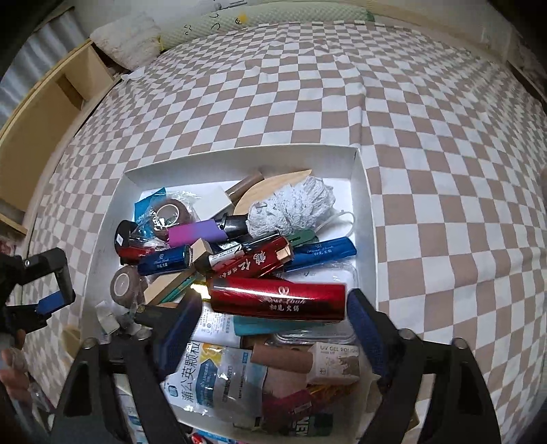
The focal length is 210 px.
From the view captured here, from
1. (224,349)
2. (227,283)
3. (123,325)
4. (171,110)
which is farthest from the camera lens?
(171,110)

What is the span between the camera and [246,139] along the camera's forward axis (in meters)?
0.271

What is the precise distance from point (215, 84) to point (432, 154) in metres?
0.428

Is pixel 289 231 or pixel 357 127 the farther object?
pixel 357 127

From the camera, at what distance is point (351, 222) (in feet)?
0.665

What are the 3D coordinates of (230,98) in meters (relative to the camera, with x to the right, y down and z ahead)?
(-0.081, -0.247, 0.320)

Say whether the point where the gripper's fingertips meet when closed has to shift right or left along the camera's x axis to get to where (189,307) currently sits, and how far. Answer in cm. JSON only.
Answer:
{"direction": "left", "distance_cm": 4.0}

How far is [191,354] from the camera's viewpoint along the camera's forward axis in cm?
14.5

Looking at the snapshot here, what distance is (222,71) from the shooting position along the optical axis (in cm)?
37.1

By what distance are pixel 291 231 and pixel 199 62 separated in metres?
0.616

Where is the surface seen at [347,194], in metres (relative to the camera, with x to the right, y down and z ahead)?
(0.077, -0.043, 0.216)

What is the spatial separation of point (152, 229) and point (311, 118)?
0.256 metres

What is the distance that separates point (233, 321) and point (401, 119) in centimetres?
34.4

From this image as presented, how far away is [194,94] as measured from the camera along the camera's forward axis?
35.4 centimetres

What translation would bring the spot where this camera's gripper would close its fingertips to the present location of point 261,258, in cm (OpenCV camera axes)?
(-1.2, -1.8, 3.6)

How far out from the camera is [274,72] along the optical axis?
0.331m

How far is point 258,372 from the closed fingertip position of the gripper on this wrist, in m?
0.073

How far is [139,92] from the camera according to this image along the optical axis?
42.6 centimetres

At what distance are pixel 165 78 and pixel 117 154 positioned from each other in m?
0.301

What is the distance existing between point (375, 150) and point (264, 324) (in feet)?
0.775

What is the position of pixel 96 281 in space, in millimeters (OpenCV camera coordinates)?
(-235, 61, 198)

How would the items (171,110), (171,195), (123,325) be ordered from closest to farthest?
(123,325) < (171,195) < (171,110)

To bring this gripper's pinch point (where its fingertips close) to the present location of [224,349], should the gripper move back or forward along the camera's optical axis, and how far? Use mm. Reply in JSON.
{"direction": "forward", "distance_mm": 19}

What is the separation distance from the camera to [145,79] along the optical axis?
0.460 m

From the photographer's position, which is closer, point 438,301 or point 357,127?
point 438,301

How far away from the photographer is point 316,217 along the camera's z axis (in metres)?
0.181
